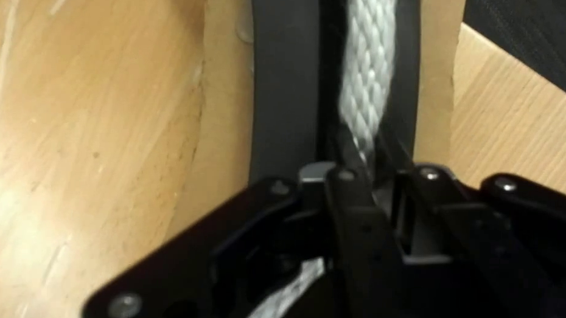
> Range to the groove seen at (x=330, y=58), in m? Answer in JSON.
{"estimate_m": 0.169}
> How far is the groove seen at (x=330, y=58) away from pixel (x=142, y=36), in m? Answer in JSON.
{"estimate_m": 0.124}
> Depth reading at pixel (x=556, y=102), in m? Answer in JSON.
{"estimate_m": 0.243}
